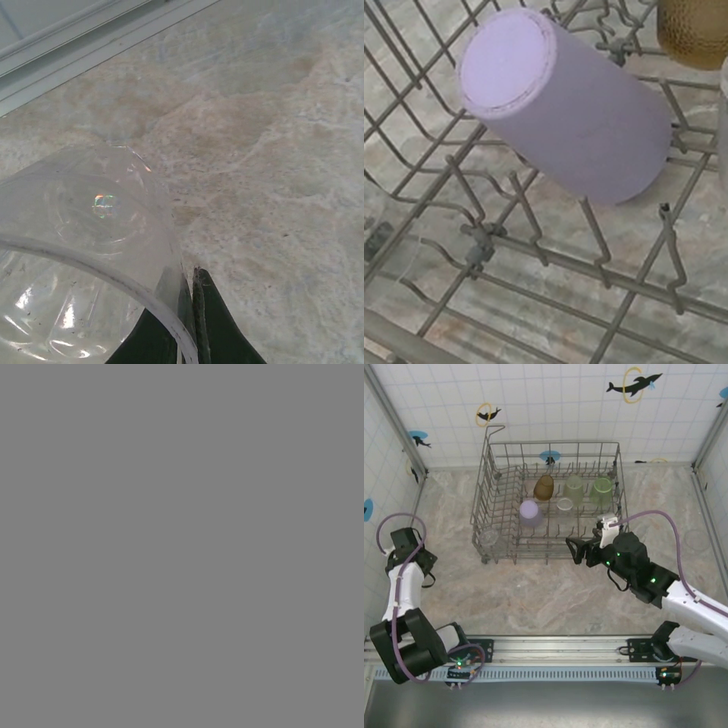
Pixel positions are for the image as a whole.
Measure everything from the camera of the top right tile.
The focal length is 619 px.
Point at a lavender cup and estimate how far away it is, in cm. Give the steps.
Location: (567, 116)
Edges: (527, 161), (601, 53)
Size in the image = √((601 − 527)² + (161 − 53)²) = 131 px
Real size ≈ 7.0 cm
Depth = focal length × real size ÷ size in the image = 619 × 7.0 ÷ 131 = 33.1 cm
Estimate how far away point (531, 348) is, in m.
0.341
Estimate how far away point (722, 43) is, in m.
0.375
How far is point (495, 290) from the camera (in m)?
0.410
